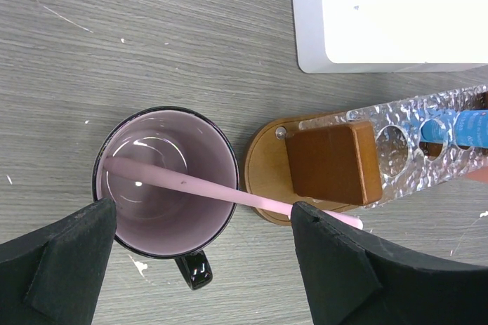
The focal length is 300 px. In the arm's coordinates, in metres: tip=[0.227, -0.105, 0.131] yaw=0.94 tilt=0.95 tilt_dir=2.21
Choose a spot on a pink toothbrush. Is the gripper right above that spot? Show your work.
Pink toothbrush: at (132, 170)
Where the gripper would land: (154, 194)
Offset right in the picture ≈ -0.024 m
Offset up in the picture ≈ 0.018 m
Picture right, in the arm's axes = (cos(yaw), sin(yaw)) = (cos(0.94), sin(0.94)) = (0.590, 0.808)
Picture up, in the arm's axes = (-sin(yaw), cos(yaw)) = (-0.808, 0.590)
Move = offset right × picture right + offset up × picture up = -0.024 × (0.590, 0.808) + 0.018 × (-0.808, 0.590) = (-0.029, -0.009) m
Goal = tip + move = (0.227, -0.105) + (-0.029, -0.009) = (0.198, -0.114) m
Distance to move = √((-0.029)² + (-0.009)²) = 0.030 m
Lined up (within 0.02 m)? 0.030 ≥ 0.02, so no
